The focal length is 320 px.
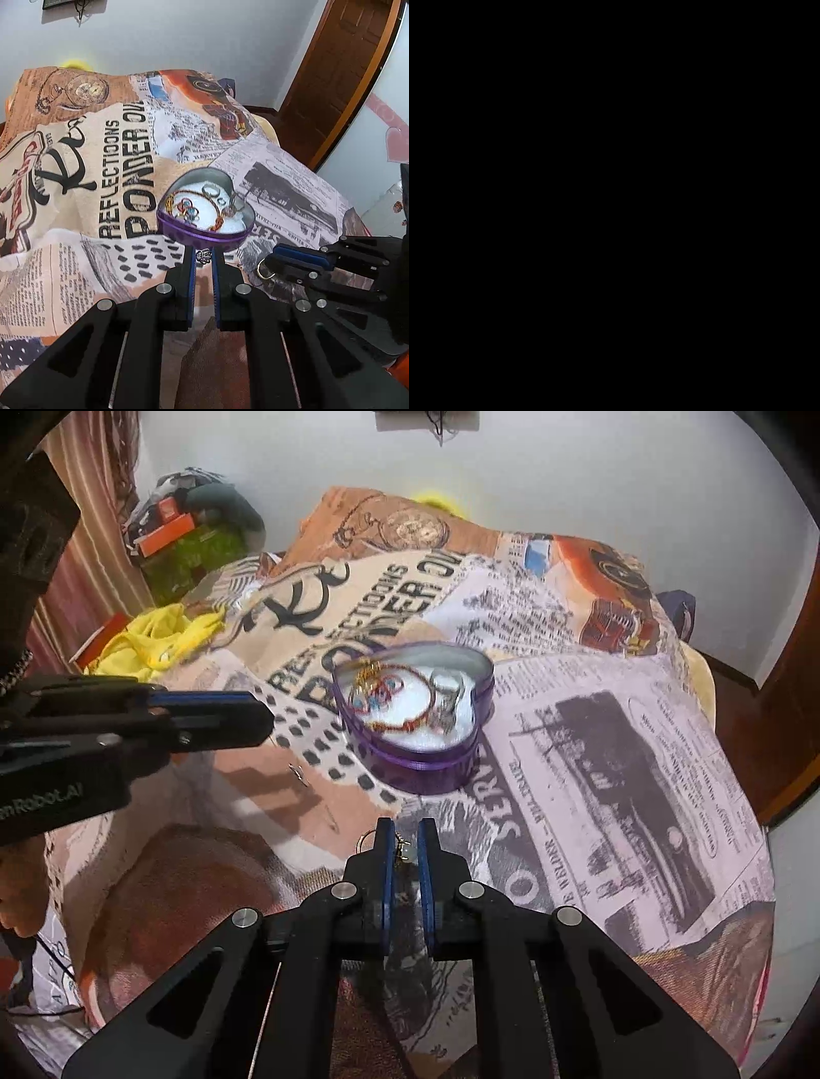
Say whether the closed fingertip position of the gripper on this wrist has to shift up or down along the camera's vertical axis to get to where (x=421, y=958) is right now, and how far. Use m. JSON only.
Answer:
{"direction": "down", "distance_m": 0.048}

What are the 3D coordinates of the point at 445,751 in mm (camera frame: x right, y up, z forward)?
(20, -1, 143)

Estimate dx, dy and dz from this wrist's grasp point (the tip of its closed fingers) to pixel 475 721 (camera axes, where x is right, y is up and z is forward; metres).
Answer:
(0.035, 0.051, 0.023)

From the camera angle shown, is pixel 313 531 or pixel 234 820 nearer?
pixel 234 820

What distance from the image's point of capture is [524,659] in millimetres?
234

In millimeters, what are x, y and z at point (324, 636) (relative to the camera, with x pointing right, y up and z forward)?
(-67, 102, 263)

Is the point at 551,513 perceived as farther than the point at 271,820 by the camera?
Yes

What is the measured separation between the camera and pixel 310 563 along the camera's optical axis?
469 millimetres

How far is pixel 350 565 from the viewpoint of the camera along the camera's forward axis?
314 mm

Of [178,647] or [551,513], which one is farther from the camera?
[551,513]

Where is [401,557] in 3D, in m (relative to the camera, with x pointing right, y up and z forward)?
(0.001, 0.224, 0.321)

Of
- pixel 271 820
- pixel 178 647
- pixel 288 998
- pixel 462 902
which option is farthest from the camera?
pixel 178 647

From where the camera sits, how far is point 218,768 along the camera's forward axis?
0.500ft

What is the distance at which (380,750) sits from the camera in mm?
153

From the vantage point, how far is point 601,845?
130 millimetres

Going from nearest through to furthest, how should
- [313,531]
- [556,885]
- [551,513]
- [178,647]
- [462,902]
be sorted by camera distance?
[462,902] < [556,885] < [178,647] < [313,531] < [551,513]

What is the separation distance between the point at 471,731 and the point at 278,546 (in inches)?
69.16

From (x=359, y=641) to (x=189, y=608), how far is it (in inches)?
37.33

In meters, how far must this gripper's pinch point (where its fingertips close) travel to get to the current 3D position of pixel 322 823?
0.048

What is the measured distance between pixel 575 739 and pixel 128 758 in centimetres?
21.5

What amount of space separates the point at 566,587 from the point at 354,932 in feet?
1.778

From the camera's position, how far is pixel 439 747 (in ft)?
0.471

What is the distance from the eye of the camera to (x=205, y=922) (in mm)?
107

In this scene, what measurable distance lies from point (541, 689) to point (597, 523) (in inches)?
51.42

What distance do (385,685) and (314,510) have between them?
62.4cm

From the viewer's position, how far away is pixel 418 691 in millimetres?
192

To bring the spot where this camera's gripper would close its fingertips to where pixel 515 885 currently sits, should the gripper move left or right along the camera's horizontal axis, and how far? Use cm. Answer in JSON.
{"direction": "right", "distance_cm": 5.0}
